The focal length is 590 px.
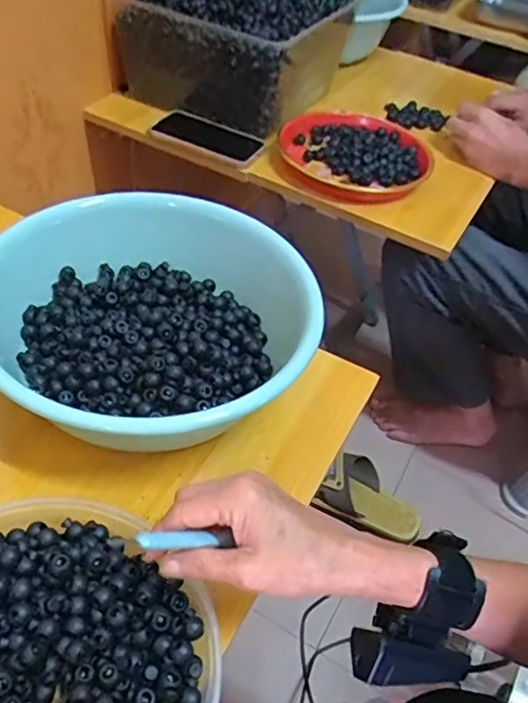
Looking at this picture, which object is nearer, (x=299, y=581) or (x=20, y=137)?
(x=299, y=581)

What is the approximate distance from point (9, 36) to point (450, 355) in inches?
37.25

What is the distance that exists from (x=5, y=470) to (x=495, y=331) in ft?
2.394

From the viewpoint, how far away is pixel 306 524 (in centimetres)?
33.9

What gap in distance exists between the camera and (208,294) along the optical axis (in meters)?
0.610

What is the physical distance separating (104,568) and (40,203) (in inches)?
26.45

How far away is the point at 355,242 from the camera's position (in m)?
1.241

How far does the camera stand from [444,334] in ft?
3.856

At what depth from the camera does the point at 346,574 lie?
32.9cm

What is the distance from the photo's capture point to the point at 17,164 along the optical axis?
845 mm

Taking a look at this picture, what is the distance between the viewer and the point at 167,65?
886 millimetres

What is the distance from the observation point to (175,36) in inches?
33.14

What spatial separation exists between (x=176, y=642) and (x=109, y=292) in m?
0.346

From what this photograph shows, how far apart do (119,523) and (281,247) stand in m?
0.300

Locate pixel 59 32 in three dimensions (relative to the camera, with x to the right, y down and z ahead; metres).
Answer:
(-0.277, -0.427, 0.814)

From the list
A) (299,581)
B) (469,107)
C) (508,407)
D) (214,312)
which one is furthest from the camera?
(508,407)

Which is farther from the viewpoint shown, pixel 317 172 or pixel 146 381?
pixel 317 172

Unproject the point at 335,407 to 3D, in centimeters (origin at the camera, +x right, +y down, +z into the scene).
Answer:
(7.6, 6.2, 64.2)

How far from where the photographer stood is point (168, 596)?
0.385 metres

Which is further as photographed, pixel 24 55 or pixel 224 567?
pixel 24 55

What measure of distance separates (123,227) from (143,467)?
25.4cm

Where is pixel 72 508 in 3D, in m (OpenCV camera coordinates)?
(-0.142, 0.116, 0.416)

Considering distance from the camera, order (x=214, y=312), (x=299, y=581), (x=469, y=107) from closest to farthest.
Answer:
(x=299, y=581), (x=214, y=312), (x=469, y=107)
